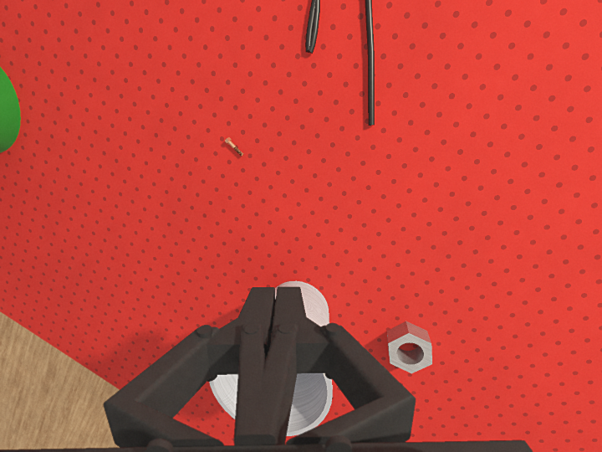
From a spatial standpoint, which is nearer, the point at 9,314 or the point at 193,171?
the point at 193,171

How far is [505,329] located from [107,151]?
362mm

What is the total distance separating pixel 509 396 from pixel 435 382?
0.058m

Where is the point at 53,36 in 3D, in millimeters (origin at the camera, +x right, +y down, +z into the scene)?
(-203, -155, 243)

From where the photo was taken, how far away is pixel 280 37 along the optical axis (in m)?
0.209

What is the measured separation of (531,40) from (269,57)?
0.548 ft

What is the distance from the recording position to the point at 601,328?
217 millimetres

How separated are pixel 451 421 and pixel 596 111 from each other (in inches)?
10.26

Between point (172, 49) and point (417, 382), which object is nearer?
point (172, 49)

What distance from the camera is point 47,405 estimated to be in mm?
1368

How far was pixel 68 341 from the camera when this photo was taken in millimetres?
333

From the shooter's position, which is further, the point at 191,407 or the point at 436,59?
the point at 191,407

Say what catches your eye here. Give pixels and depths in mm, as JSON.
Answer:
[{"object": "nut", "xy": [413, 356], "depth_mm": 244}, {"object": "bolt", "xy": [233, 146], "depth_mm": 233}]

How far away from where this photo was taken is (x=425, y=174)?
0.700ft

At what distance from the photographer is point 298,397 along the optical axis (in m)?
0.209

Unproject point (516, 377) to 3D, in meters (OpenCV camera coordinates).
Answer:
(0.174, 0.122, 0.239)

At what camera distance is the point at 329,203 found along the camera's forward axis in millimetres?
233

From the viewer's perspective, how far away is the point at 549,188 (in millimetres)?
200
